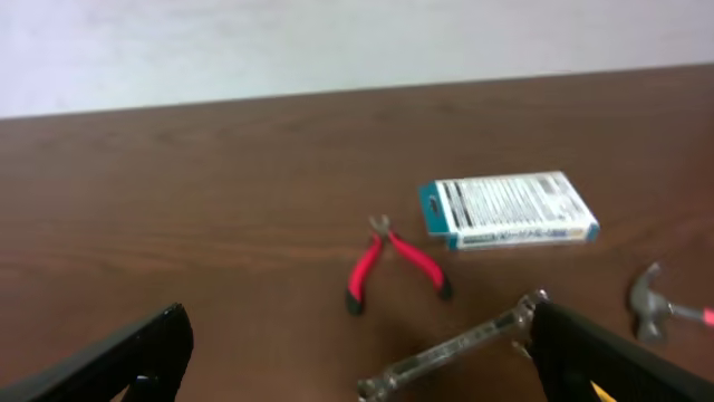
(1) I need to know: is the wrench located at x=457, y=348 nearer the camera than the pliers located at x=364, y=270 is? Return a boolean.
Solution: True
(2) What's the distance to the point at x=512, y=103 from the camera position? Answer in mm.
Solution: The camera is 503 mm from the point at x=512, y=103.
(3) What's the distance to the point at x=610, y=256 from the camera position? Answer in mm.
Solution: Roughly 310 mm from the viewpoint.
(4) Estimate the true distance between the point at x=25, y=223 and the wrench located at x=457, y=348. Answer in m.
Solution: Estimated: 0.493 m.
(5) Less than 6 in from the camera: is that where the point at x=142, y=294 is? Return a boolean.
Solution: False
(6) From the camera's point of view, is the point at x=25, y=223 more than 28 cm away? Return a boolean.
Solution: True
